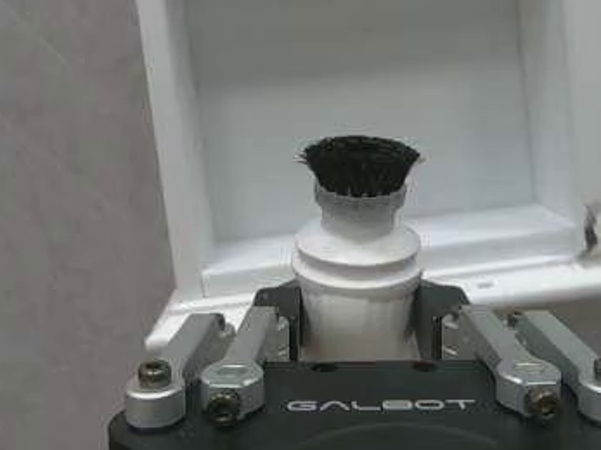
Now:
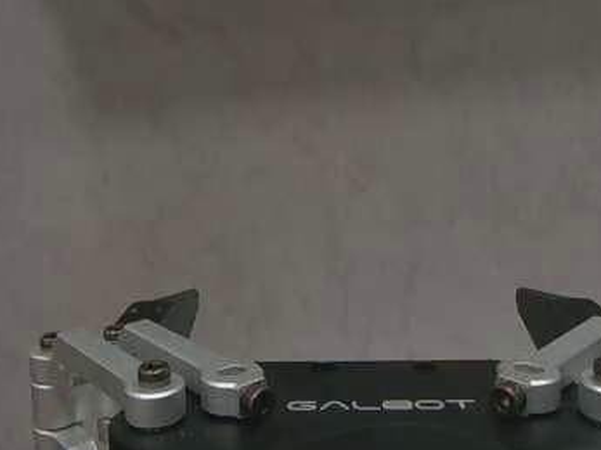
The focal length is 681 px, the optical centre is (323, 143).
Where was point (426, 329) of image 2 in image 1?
out of view
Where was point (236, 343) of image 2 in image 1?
out of view
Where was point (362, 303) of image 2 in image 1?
out of view
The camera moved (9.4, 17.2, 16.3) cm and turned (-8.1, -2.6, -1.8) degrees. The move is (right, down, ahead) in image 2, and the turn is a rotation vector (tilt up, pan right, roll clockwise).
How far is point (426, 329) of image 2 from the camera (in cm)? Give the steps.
Same point in image 1: out of view, so can't triangulate
Estimated depth ≈ 46.3 cm
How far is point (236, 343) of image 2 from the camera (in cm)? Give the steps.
Same point in image 1: out of view, so can't triangulate
Estimated depth ≈ 47.0 cm
